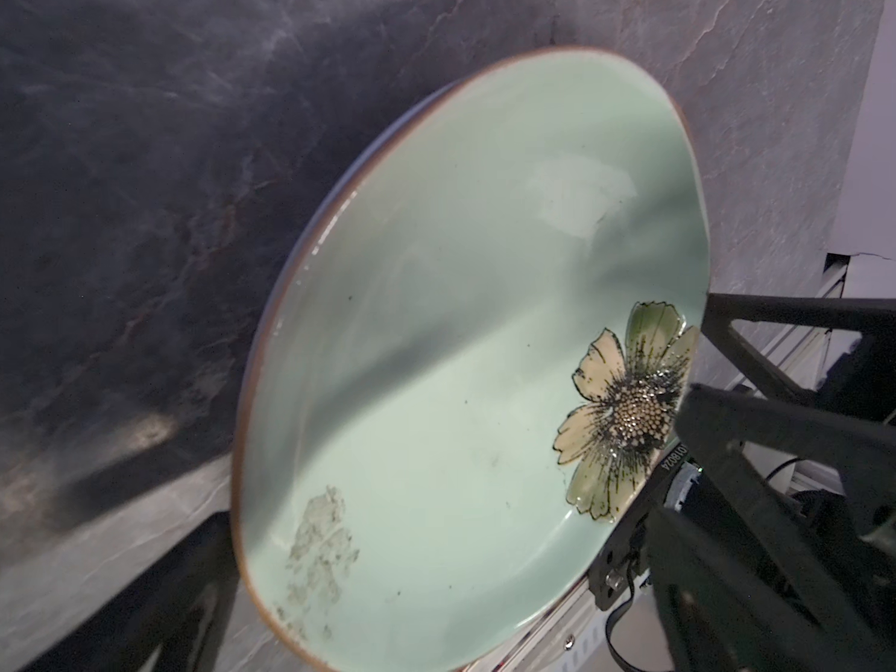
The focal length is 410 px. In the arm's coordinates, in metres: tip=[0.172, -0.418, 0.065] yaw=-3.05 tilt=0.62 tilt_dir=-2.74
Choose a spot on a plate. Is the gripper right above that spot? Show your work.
Plate: pixel (515, 215)
Going straight down, the gripper lands at: (368, 461)
Gap right in the image ≈ 0.051 m
Gap up in the image ≈ 0.065 m
Image right, in the arm's axes = (cos(yaw), sin(yaw)) = (cos(-3.05), sin(-3.05)) = (-0.996, -0.091)
Image up, in the arm's axes = (-sin(yaw), cos(yaw)) = (0.091, -0.996)
Move = gap right × image right + gap up × image up = 0.051 × (-0.996, -0.091) + 0.065 × (0.091, -0.996) = (-0.045, -0.069) m
Goal = tip + move = (0.172, -0.418) + (-0.045, -0.069) = (0.127, -0.487) m
Distance to move = √((-0.045)² + (-0.069)²) = 0.082 m
Lined up (within 0.02 m)? 0.082 ≥ 0.02, so no
